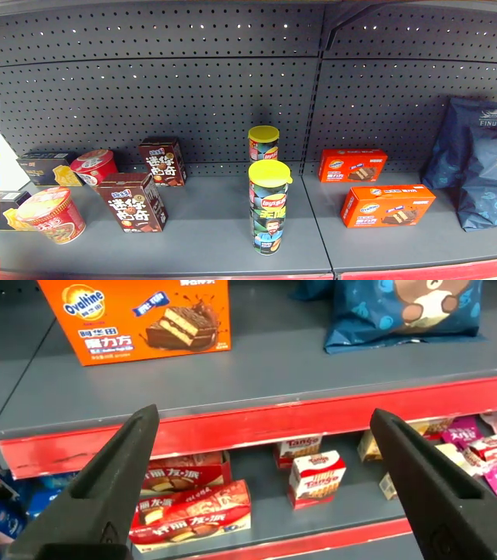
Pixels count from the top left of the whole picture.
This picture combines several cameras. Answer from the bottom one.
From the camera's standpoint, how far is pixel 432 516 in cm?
8.3

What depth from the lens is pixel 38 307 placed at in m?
0.442

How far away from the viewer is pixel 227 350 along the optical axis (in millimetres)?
362

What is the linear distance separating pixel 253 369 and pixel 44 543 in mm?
287

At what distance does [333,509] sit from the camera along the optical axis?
0.658 meters

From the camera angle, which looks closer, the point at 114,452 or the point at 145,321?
the point at 114,452

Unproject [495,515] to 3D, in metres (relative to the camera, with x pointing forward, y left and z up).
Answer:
(0.071, -0.064, -0.025)

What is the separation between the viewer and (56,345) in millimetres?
366

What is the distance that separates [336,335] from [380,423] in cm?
26.1

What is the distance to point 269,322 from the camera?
41.3 cm

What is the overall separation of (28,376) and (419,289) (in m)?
0.453

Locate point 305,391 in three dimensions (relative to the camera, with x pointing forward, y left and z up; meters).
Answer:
(0.298, -0.061, 0.030)

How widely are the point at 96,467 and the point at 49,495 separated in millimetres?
614

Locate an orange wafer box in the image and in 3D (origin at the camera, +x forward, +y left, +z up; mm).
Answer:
(138,314), at (305, 122, 117)

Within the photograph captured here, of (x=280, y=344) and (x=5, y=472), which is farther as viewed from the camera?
(x=280, y=344)

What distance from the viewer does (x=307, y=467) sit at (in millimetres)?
574

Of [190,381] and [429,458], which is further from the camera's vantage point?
[190,381]

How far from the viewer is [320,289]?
44.4cm
